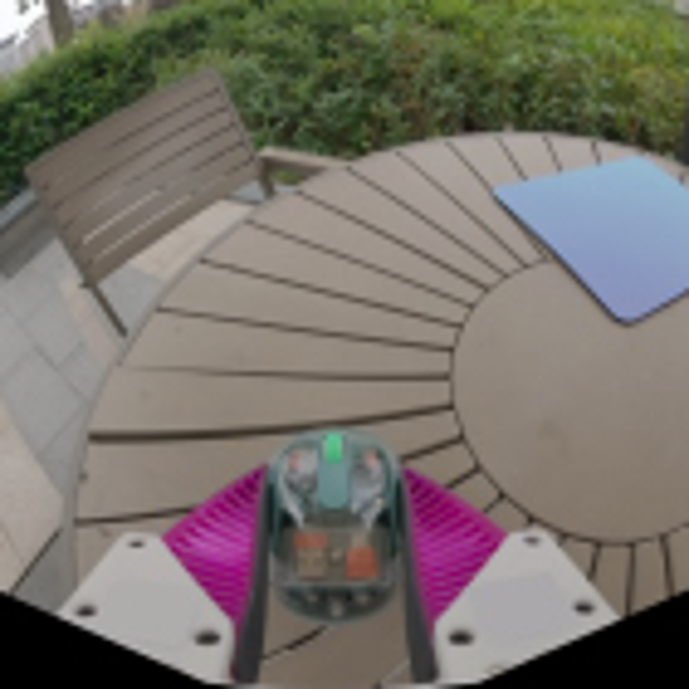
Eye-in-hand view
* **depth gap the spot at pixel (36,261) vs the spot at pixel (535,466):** 1.95 meters
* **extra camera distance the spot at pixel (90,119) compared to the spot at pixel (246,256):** 1.99 meters
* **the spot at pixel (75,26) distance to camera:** 2.73 meters
